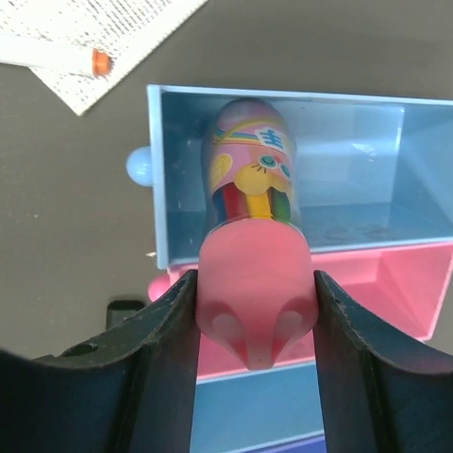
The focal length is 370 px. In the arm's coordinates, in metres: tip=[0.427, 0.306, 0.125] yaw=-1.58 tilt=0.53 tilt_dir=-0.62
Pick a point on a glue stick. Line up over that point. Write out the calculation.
Glue stick: pixel (248, 179)
Going straight down, the gripper lands at: (259, 279)
Offset right in the image ≈ 0.000 m
Offset up in the image ≈ 0.038 m
Image right, in the arm's axes = (cos(yaw), sin(yaw)) = (cos(-1.58), sin(-1.58)) = (-0.009, -1.000)
Image up, in the arm's axes = (-sin(yaw), cos(yaw)) = (1.000, -0.009)
Move = offset right * image right + offset up * image up = 0.000 * (-0.009, -1.000) + 0.038 * (1.000, -0.009) = (0.038, 0.000) m
Goal = tip + move = (0.427, 0.306) + (0.038, 0.000) = (0.465, 0.306) m
Length of the move = sqrt(0.038^2 + 0.000^2) = 0.038 m
Lined up to begin with (within 0.02 m)? 0.038 >= 0.02, so no
